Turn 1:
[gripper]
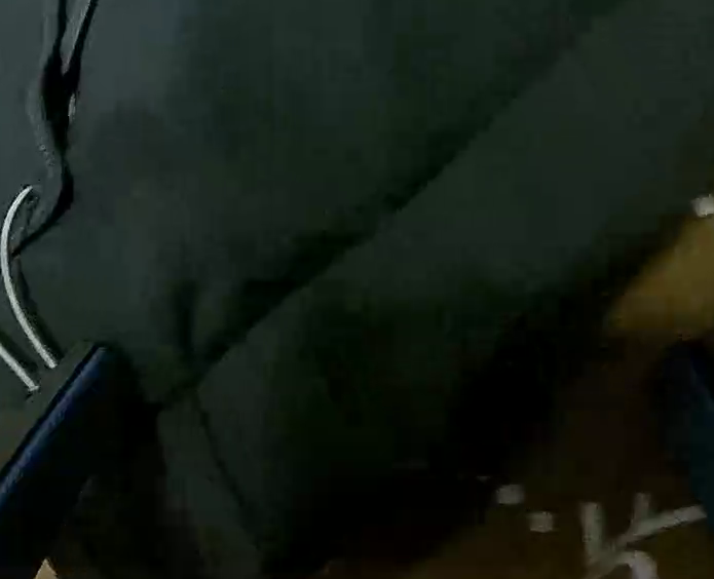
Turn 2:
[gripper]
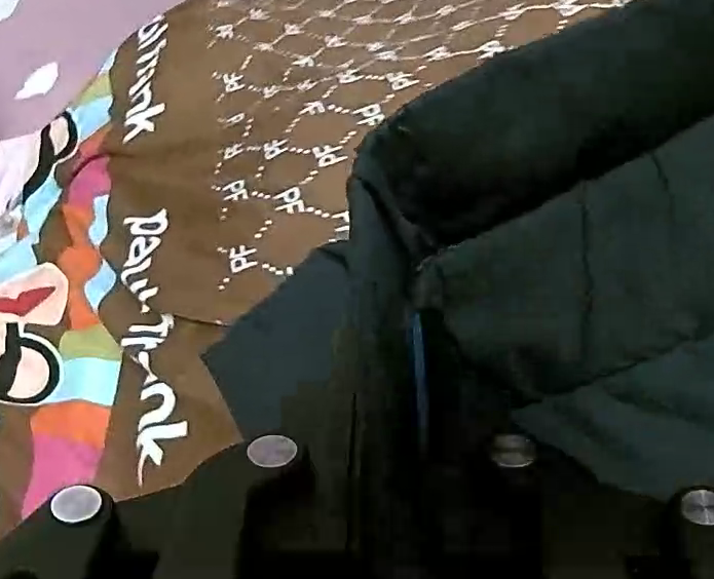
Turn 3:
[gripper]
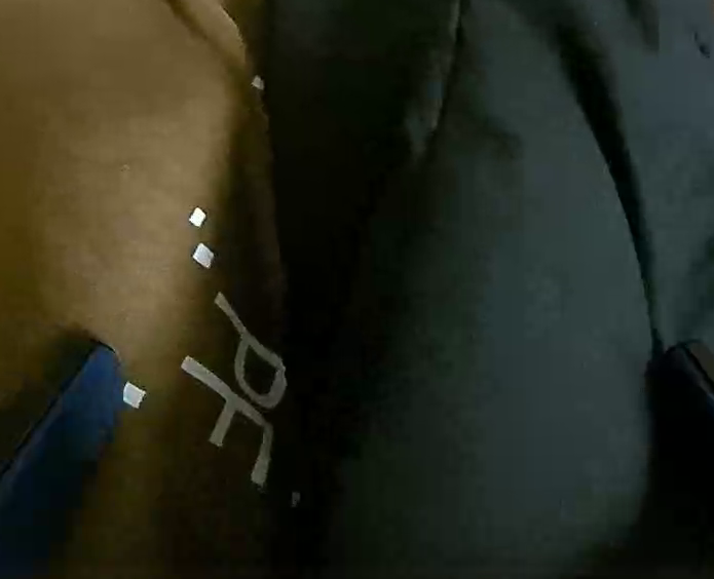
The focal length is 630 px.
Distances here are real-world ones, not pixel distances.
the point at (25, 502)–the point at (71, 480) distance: 1.6 cm.
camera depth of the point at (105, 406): 10.6 cm.
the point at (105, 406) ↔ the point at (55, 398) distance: 1.6 cm.
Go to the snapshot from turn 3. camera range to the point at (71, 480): 9.4 cm.
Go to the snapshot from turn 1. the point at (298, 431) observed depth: 9.4 cm.
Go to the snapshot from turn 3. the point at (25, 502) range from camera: 7.8 cm.
